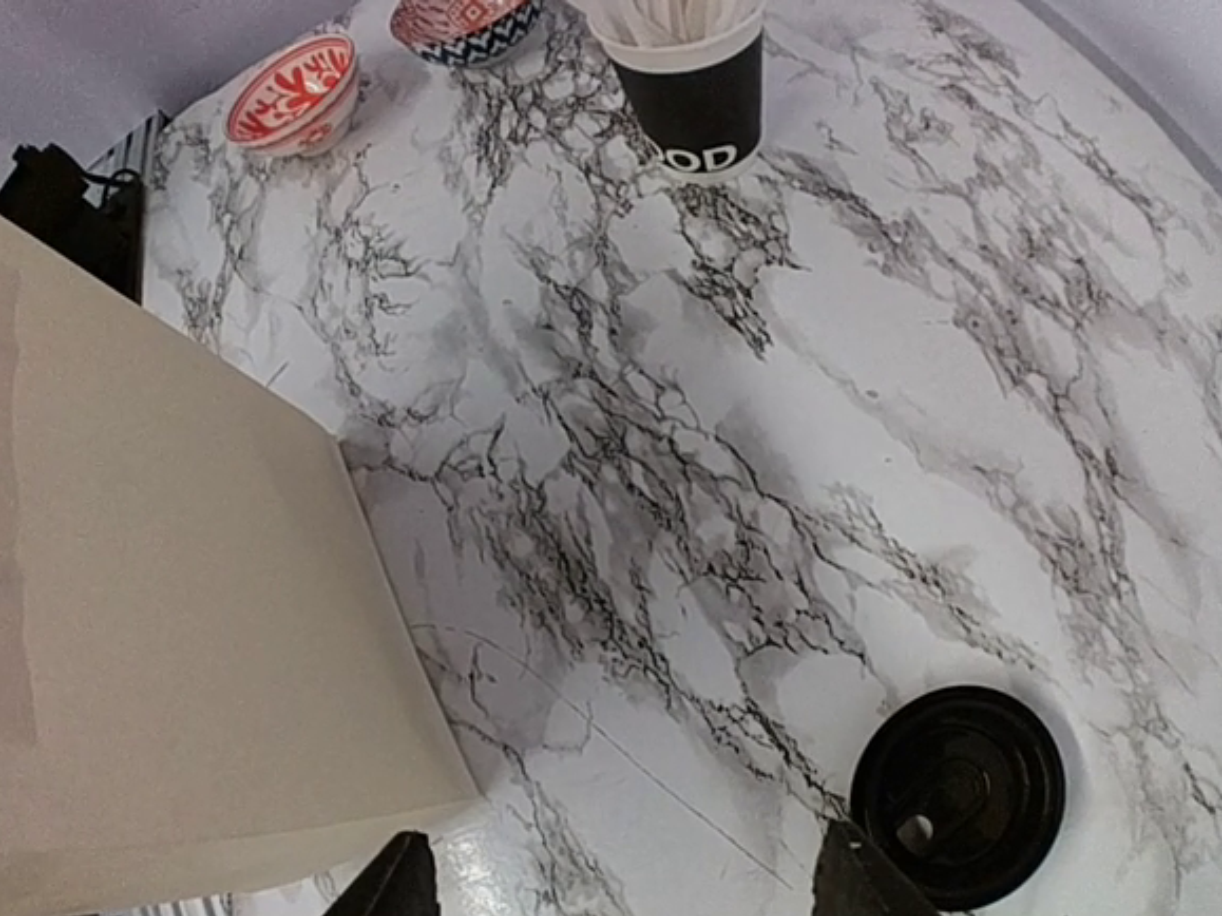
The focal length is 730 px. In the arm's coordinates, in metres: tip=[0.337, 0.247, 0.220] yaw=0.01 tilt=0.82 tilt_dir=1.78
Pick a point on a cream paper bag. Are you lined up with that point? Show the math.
Cream paper bag: at (129, 613)
Spot straight below the gripper: (725, 789)
Offset right in the image ~ -0.146 m
Offset up in the image ~ 0.047 m
Image right, in the arm's axes = (cos(yaw), sin(yaw)) = (cos(0.01), sin(0.01)) = (1.000, 0.010)
Image up, in the arm's axes = (-sin(yaw), cos(yaw)) = (-0.010, 1.000)
Move = offset right * image right + offset up * image up = -0.146 * (1.000, 0.010) + 0.047 * (-0.010, 1.000) = (-0.146, 0.046) m
Goal = tip + move = (0.337, 0.247) + (-0.146, 0.046) = (0.191, 0.293) m
Length of the move = sqrt((-0.146)**2 + 0.046**2) = 0.153 m
Lined up (within 0.02 m)? 0.153 >= 0.02, so no
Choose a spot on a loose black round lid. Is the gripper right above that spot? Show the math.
Loose black round lid: at (959, 796)
Spot straight below the gripper: (725, 789)
Offset right in the image ~ 0.097 m
Offset up in the image ~ -0.010 m
Image right, in the arm's axes = (cos(yaw), sin(yaw)) = (cos(0.01), sin(0.01)) = (1.000, 0.010)
Image up, in the arm's axes = (-sin(yaw), cos(yaw)) = (-0.010, 1.000)
Move = offset right * image right + offset up * image up = 0.097 * (1.000, 0.010) + (-0.010) * (-0.010, 1.000) = (0.097, -0.009) m
Goal = tip + move = (0.337, 0.247) + (0.097, -0.009) = (0.434, 0.238) m
Length of the move = sqrt(0.097**2 + (-0.009)**2) = 0.097 m
Lined up (within 0.02 m)? 0.097 >= 0.02, so no
